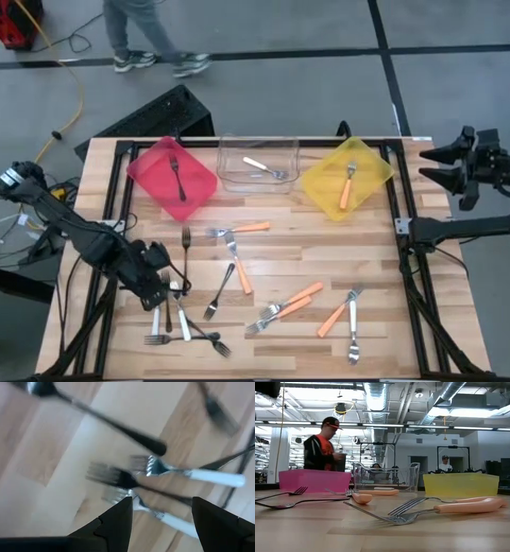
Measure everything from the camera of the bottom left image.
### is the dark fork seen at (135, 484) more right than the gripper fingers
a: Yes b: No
b

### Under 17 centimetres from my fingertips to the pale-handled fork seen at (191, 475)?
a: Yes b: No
a

